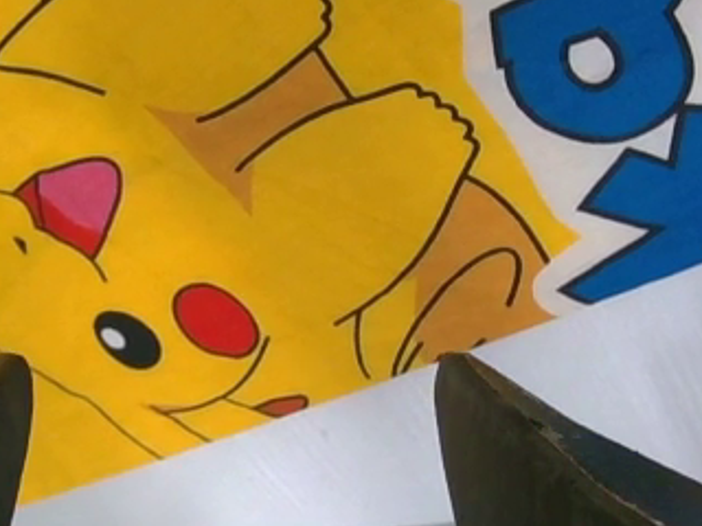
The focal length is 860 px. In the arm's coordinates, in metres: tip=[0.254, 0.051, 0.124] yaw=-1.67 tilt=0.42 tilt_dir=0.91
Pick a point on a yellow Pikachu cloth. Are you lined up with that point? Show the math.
Yellow Pikachu cloth: pixel (235, 66)
Spot straight below the gripper: (381, 93)
Error right in the image ≈ -0.042 m
Error up in the image ≈ 0.001 m
Image right, in the arm's axes = (cos(yaw), sin(yaw)) = (cos(-1.67), sin(-1.67)) = (-0.099, -0.995)
Image up, in the arm's axes = (-sin(yaw), cos(yaw)) = (0.995, -0.099)
Move = error right × image right + error up × image up = -0.042 × (-0.099, -0.995) + 0.001 × (0.995, -0.099) = (0.005, 0.042) m
Target = tip + move = (0.254, 0.051) + (0.005, 0.042) = (0.259, 0.093) m
Distance to move = √(0.005² + 0.042²) = 0.042 m
Lined up (within 0.02 m)? 0.042 ≥ 0.02, so no
